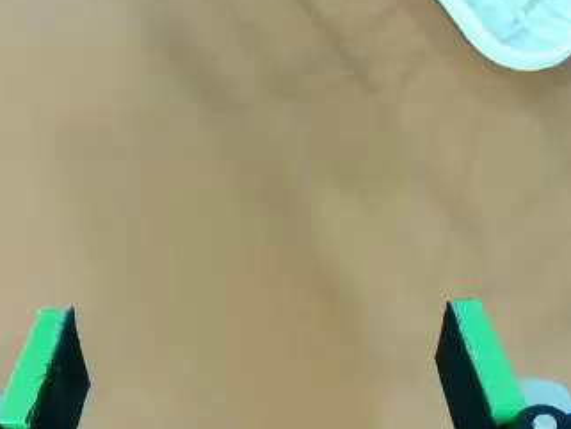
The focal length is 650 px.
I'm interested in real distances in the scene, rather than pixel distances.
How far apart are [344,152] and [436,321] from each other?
0.088 m

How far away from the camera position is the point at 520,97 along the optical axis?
0.285 m

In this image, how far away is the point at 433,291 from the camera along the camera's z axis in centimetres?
28.8

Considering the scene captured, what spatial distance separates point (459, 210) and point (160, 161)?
14.0cm

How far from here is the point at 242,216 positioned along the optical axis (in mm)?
294

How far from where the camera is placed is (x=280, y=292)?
11.53 inches

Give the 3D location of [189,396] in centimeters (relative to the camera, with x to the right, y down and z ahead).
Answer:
(-4.4, 8.6, 29.6)

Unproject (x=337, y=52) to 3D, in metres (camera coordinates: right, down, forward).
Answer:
(0.024, -0.074, 0.290)

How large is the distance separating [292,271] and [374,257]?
0.123 ft

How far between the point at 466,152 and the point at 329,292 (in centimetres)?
8.9

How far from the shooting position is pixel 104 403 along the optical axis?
299mm

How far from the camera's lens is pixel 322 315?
292 millimetres

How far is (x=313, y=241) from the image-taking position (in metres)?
0.292

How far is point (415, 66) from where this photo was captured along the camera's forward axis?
0.288 m

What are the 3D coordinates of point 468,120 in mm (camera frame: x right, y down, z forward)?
(84, -42, 286)

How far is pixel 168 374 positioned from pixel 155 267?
0.168ft

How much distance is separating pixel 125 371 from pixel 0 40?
179 mm

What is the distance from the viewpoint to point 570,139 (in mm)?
283
